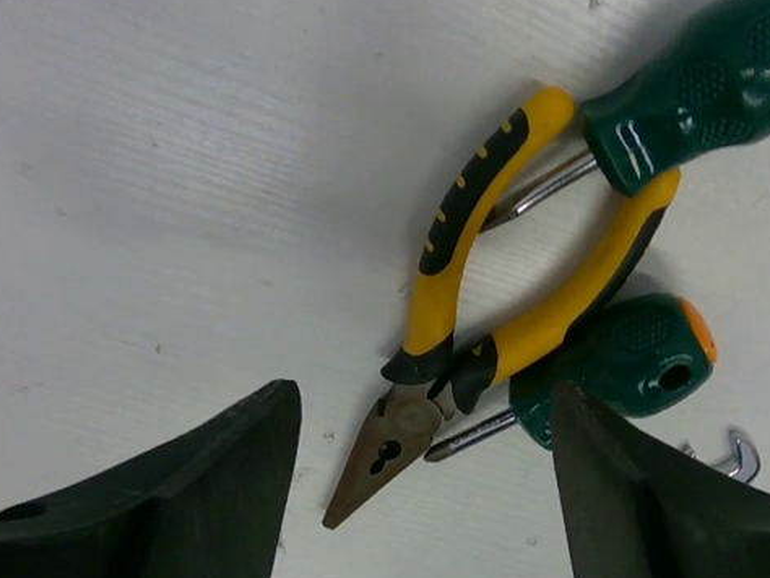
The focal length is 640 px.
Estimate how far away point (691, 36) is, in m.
0.14
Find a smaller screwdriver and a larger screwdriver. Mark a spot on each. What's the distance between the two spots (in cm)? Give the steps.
Smaller screwdriver: pixel (622, 361), depth: about 17.6 cm
Larger screwdriver: pixel (718, 75), depth: about 14.1 cm
Gap in the image plane: about 6.7 cm
Depth gap = 17.6 - 14.1 = 3.5 cm
Total distance = sqrt(gap in the image plane^2 + depth gap^2) = sqrt(6.7^2 + 3.5^2) = 7.6 cm
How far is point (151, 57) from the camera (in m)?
0.16
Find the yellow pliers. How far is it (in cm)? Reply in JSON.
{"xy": [434, 302], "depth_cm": 18.0}
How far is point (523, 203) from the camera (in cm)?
17.5
